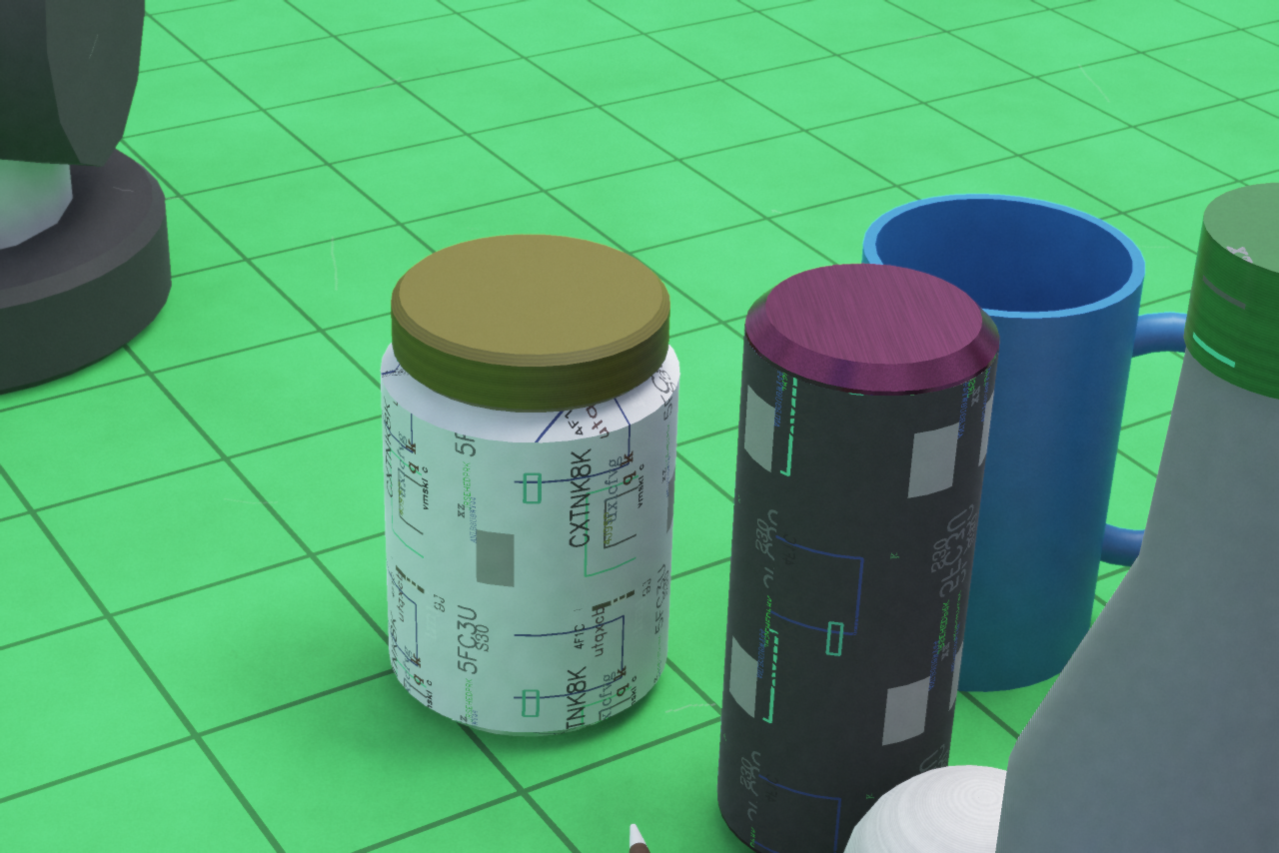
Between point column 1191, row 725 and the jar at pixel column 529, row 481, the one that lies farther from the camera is the jar at pixel column 529, row 481.
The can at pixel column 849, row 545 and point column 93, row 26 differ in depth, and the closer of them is the can at pixel column 849, row 545.
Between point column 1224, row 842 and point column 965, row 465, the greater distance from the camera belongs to point column 965, row 465.
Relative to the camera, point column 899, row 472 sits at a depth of 18.6 inches.
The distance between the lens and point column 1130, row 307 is 21.8 inches.
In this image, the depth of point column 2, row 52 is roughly 25.8 inches.
